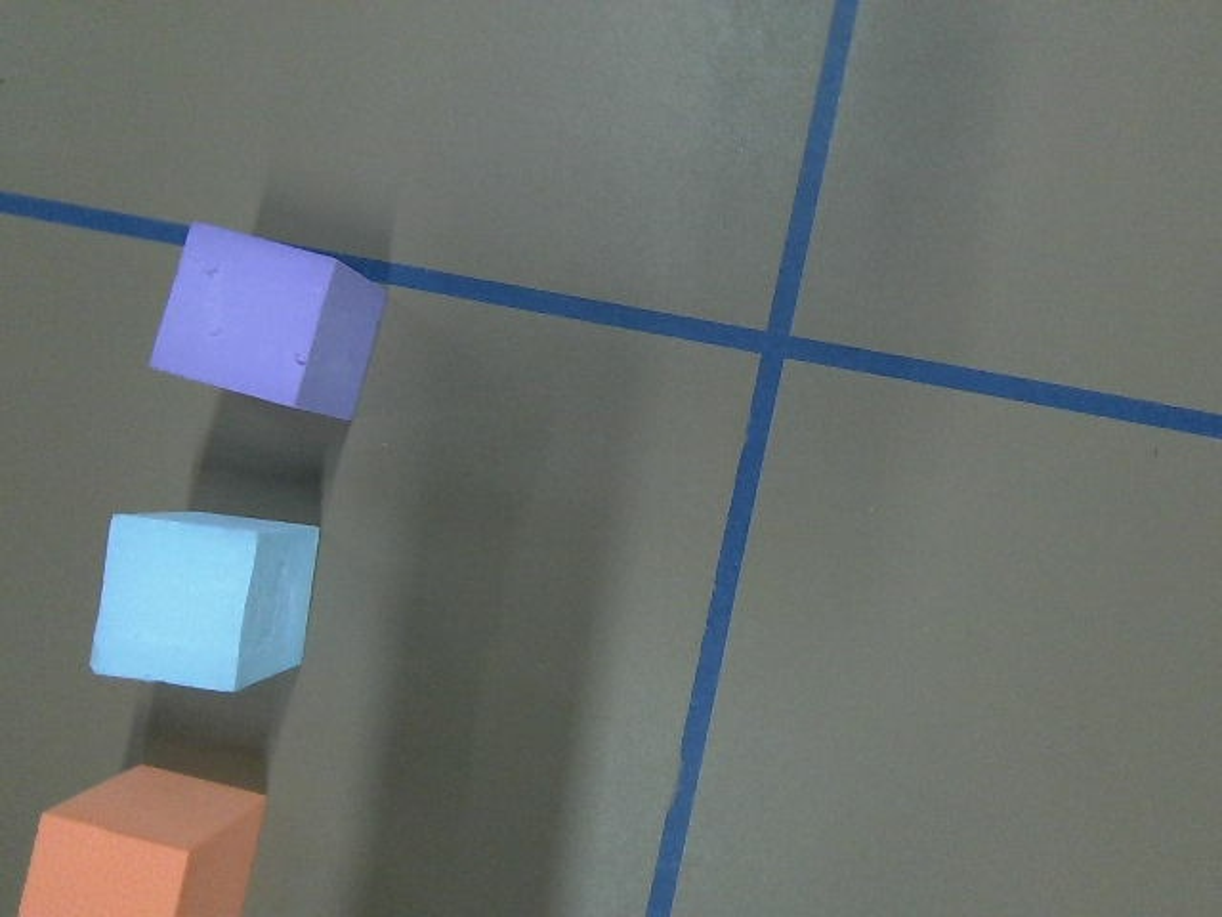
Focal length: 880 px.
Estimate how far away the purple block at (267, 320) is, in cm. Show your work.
Actual size ~ 8.4 cm
Opposite edges: (171, 293), (371, 349)
Size in the image = sqrt((371 - 171)**2 + (349 - 293)**2) = 208 px
Distance from the camera = focal length * actual size / size in the image = 880 * 8.4 / 208 = 35.5 cm
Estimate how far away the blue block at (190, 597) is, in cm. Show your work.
Actual size ~ 8.0 cm
Opposite edges: (103, 586), (305, 613)
Size in the image = sqrt((305 - 103)**2 + (613 - 586)**2) = 204 px
Distance from the camera = focal length * actual size / size in the image = 880 * 8.0 / 204 = 34.5 cm
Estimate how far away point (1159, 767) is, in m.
0.37
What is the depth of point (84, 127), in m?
0.42
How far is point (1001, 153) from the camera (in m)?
0.39
